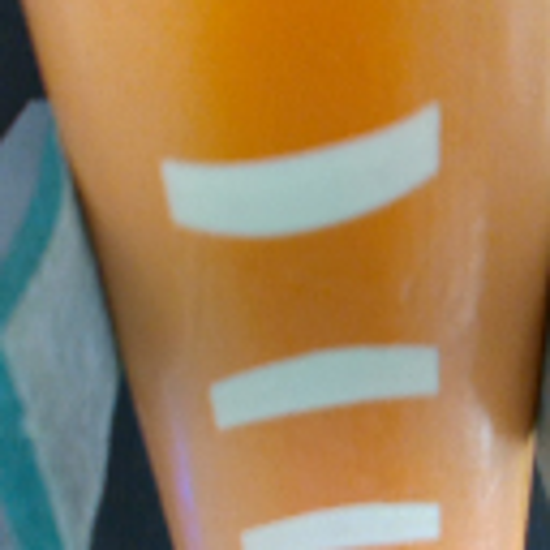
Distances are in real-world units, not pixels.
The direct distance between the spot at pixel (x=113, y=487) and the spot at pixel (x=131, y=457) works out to 1 centimetre.
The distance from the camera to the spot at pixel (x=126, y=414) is 14 centimetres.
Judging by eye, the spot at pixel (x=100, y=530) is 15 centimetres from the camera.
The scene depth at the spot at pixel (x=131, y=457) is 14 centimetres.
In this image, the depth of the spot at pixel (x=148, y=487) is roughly 15 centimetres.
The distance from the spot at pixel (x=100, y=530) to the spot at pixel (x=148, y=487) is 2 centimetres.
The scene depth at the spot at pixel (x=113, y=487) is 14 centimetres.
